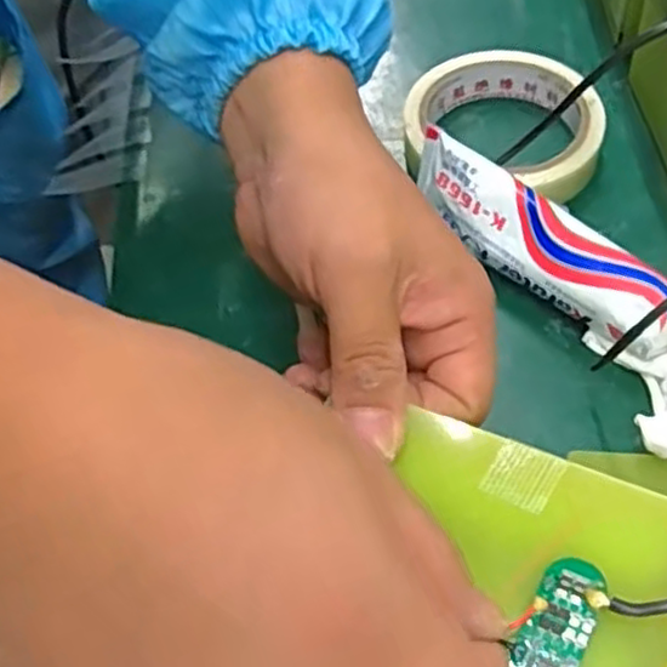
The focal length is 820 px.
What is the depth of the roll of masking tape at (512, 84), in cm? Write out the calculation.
Endpoints: (403, 126), (606, 126)
Physical span: about 10.3 cm
Span in pixels = 606 - 403 = 203 px
Depth = focal length * physical span / span in pixels = 820 * 10.3 / 203 = 41.6 cm
